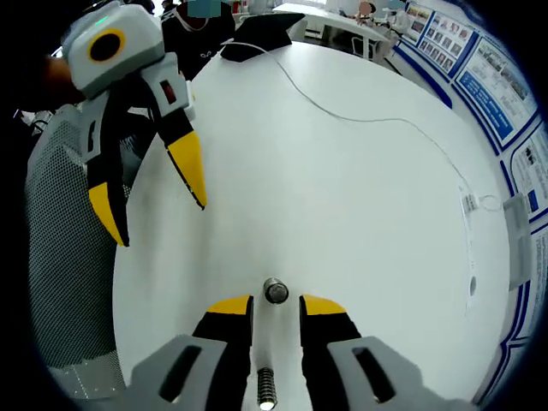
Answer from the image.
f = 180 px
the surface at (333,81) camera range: 29.3 centimetres
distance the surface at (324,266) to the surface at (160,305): 17.8 centimetres
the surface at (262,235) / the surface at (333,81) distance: 34.2 centimetres
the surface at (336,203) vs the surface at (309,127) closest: the surface at (336,203)
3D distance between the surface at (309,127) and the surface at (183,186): 18.4 centimetres
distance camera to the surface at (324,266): 17.2 centimetres
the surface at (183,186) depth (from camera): 18.9 centimetres
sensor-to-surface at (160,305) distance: 14.2 centimetres
